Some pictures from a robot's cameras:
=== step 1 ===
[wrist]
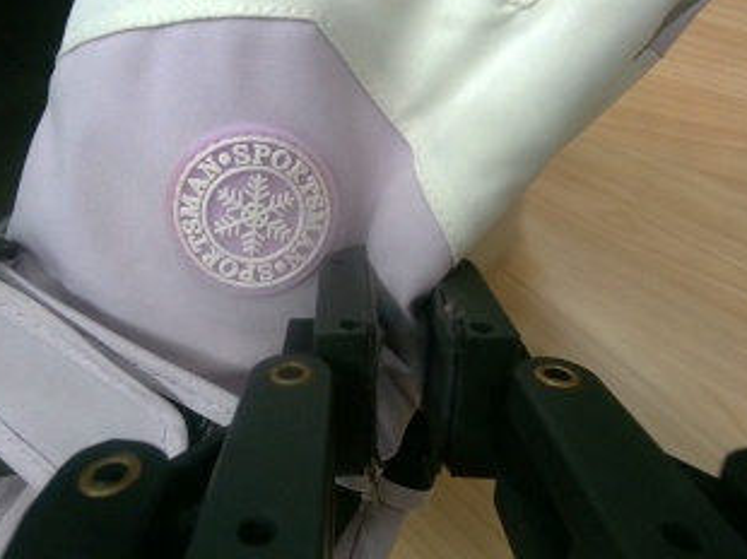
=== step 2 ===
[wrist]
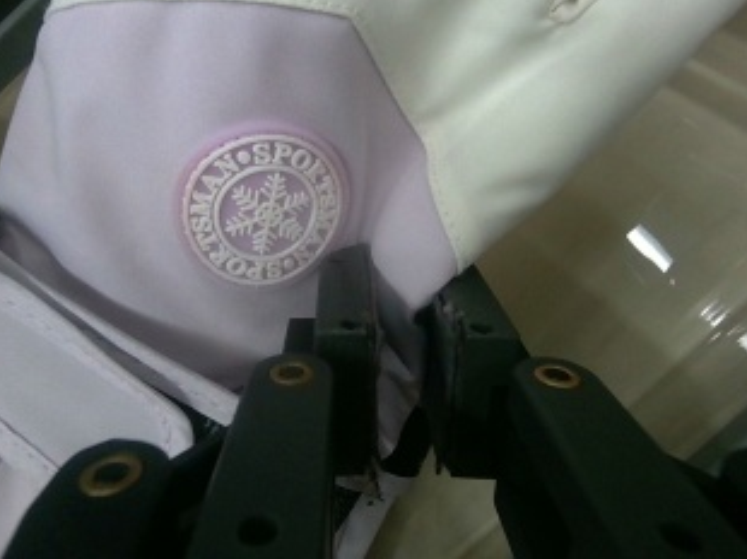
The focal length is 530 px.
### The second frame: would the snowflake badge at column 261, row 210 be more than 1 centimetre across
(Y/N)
Y

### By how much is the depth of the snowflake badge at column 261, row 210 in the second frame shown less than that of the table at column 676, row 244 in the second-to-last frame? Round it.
17 centimetres

